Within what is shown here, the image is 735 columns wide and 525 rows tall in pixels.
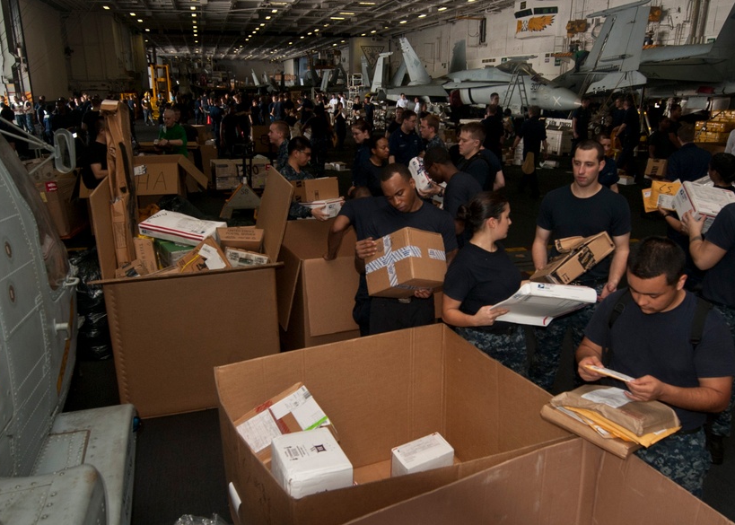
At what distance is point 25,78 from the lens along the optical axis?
65.0 feet

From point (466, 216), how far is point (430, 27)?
3721 centimetres

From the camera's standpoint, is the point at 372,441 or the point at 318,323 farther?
the point at 318,323

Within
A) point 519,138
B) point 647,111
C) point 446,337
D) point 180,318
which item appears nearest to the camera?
point 446,337

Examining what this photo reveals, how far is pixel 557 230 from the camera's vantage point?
3.55 metres

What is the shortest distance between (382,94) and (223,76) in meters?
38.0

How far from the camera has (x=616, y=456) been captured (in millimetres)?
1548

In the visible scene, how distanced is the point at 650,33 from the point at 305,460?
22.5 m

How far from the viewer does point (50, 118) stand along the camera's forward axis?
528 inches

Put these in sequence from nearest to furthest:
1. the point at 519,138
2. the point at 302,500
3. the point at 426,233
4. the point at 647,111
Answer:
1. the point at 302,500
2. the point at 426,233
3. the point at 519,138
4. the point at 647,111

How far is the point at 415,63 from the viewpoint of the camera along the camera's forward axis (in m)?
26.5

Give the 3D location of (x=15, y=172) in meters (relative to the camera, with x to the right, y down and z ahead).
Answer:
(-1.78, -0.45, 2.81)

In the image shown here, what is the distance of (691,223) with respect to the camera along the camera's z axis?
3268mm

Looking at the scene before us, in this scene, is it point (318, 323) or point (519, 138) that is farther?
point (519, 138)

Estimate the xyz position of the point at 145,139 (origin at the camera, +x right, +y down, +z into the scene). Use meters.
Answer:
(-8.35, -4.64, 20.82)

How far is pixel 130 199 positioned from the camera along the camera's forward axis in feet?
14.1

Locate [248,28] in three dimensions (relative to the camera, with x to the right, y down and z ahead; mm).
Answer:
(-8130, -15997, 37421)

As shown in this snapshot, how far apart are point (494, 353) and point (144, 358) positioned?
2243 mm

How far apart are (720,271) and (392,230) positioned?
1.95 metres

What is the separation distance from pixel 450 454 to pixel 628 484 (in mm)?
740

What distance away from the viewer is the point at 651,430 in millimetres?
1557

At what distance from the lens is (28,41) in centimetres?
2185

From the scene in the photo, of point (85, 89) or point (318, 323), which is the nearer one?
point (318, 323)
